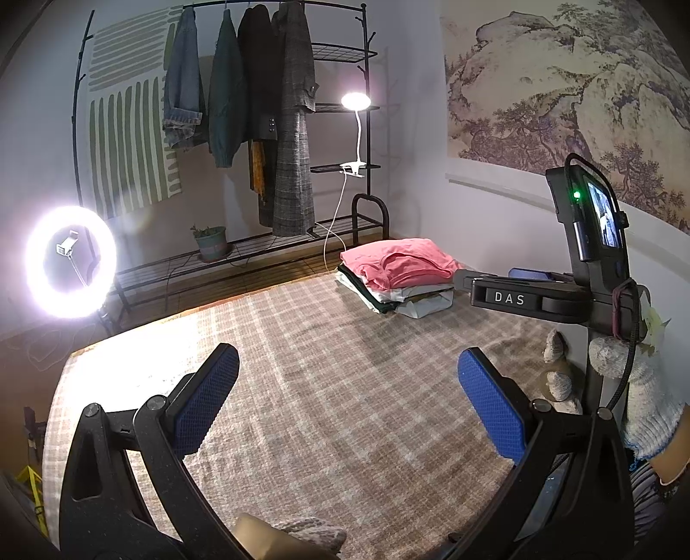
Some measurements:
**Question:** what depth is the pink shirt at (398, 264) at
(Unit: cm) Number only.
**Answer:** 55.7

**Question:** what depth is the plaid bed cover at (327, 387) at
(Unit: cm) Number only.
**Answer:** 37.5

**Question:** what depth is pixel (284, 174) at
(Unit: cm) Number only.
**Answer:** 88.8

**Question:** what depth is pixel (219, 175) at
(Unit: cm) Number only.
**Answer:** 127.2

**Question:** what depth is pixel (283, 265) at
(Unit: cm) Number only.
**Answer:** 144.2

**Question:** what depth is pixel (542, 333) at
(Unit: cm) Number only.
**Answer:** 43.9

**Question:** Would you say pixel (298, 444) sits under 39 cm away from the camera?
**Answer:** Yes

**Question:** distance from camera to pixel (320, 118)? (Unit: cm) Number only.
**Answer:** 138.8

